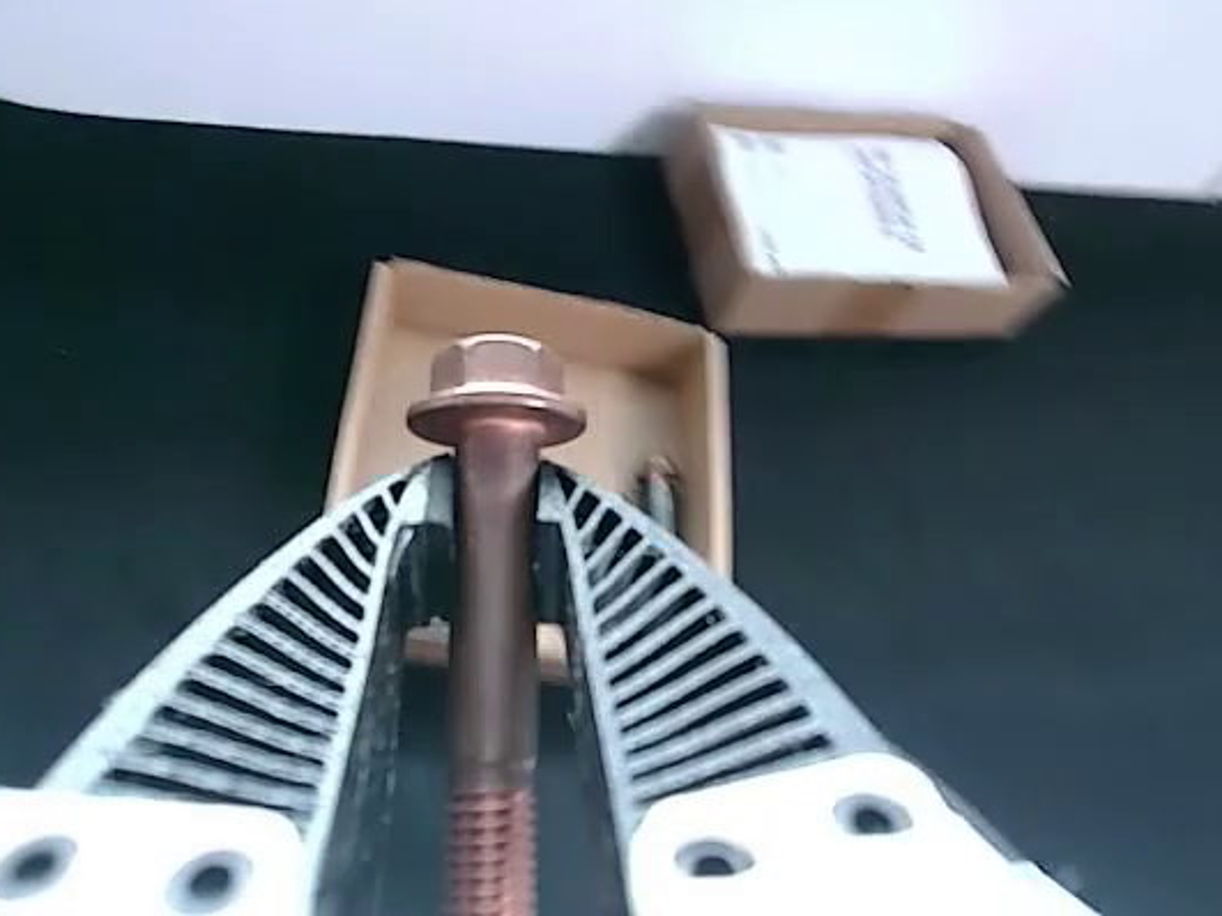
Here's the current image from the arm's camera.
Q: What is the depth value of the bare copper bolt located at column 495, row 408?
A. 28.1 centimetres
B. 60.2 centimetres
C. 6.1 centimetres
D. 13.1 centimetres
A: D.
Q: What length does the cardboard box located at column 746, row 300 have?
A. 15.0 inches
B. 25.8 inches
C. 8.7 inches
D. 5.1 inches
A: C.
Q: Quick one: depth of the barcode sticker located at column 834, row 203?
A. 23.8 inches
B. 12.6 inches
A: A.
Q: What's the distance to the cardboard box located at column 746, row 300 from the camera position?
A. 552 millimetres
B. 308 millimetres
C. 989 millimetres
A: A.
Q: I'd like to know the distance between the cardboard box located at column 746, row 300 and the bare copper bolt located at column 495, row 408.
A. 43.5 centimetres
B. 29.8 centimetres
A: A.
